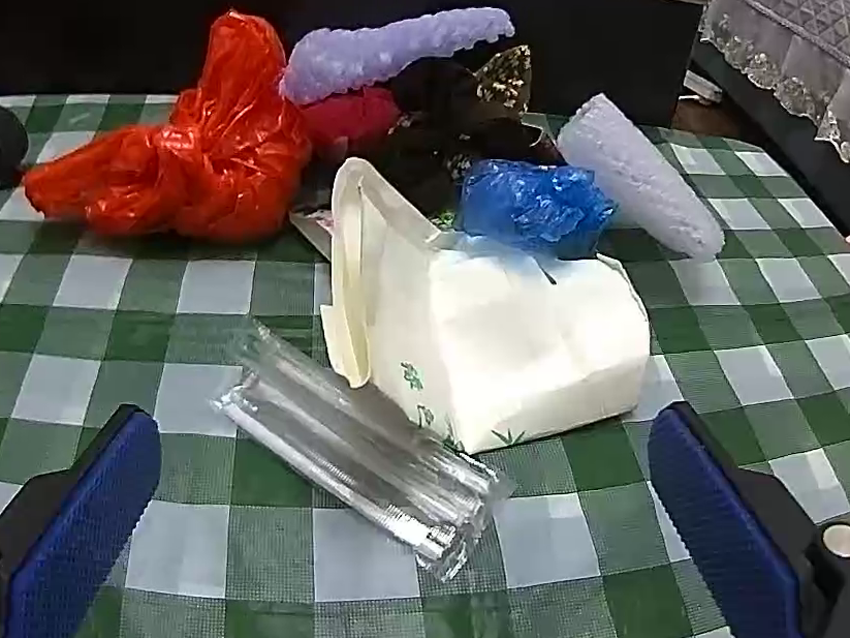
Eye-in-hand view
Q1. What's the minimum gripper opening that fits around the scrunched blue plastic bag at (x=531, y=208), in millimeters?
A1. 33 millimeters

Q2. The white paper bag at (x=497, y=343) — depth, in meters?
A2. 0.23 meters

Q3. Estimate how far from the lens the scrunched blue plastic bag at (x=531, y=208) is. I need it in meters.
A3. 0.23 meters

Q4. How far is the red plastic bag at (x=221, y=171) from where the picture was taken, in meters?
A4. 0.27 meters

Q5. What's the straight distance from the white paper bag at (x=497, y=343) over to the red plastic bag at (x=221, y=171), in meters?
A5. 0.14 meters

